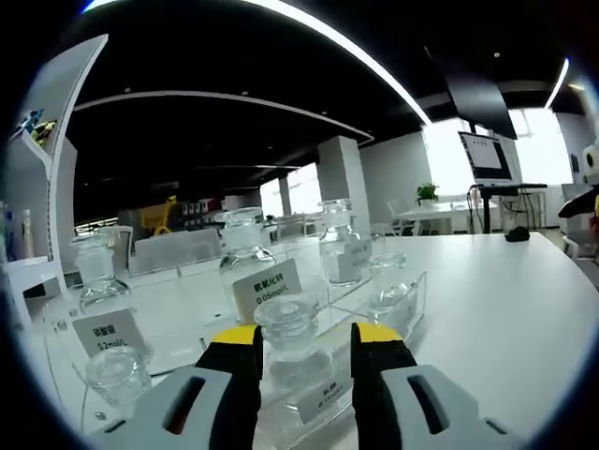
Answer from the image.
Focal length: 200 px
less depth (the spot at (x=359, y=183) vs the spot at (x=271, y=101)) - The spot at (x=271, y=101)
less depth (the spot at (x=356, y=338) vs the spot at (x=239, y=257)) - The spot at (x=356, y=338)
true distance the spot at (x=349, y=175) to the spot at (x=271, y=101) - 2.33 m
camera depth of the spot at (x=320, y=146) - 4.51 m
